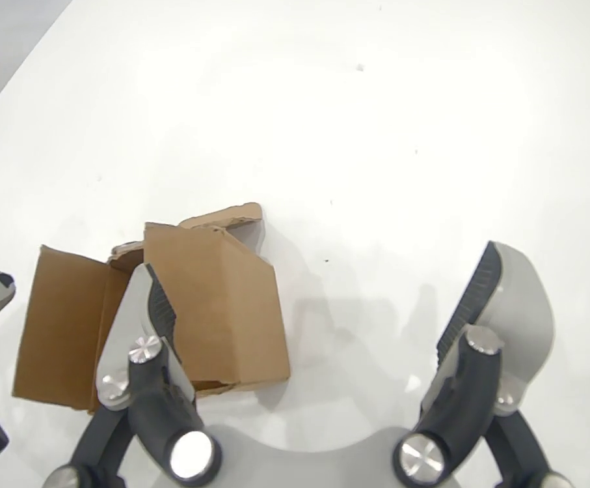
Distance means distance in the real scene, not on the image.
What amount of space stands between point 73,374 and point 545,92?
387 millimetres

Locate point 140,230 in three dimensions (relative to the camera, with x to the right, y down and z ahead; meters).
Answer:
(-0.138, -0.012, 0.284)

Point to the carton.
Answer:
(229, 307)

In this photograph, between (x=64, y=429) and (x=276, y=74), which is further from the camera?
(x=276, y=74)

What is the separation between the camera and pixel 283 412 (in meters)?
0.201

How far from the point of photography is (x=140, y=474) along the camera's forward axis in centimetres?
20.9

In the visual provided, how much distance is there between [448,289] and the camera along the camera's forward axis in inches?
7.95

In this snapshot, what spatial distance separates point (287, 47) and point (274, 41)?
0.021 meters

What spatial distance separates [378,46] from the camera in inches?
11.52

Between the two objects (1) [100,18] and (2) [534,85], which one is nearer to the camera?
(2) [534,85]

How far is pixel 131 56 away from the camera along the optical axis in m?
0.389

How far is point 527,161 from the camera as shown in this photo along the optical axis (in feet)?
0.720

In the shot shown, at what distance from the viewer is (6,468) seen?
0.237 m

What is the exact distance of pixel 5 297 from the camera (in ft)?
0.465

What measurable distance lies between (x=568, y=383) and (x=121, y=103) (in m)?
0.470

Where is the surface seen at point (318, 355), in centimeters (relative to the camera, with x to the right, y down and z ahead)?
(1.8, 7.5, 20.8)

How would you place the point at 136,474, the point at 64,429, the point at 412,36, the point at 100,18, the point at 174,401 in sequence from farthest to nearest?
the point at 100,18, the point at 412,36, the point at 64,429, the point at 136,474, the point at 174,401

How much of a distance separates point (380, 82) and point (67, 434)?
39.0 centimetres
